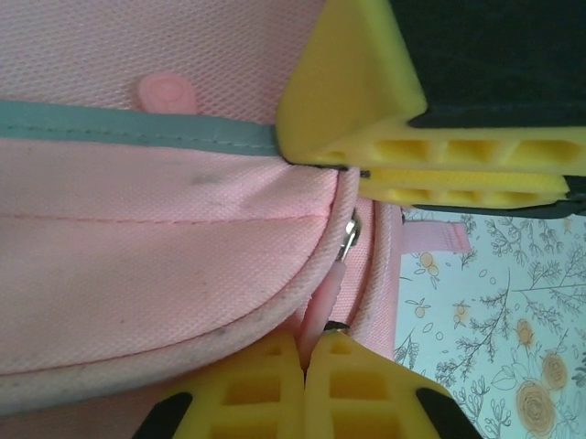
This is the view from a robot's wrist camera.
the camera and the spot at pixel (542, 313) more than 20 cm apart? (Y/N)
Y
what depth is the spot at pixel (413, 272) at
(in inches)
10.7 in
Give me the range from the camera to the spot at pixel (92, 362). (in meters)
0.064 m
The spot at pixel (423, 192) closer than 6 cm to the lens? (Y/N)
N
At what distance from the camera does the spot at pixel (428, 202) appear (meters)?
0.094 m
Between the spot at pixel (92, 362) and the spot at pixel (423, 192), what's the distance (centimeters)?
8.2 cm
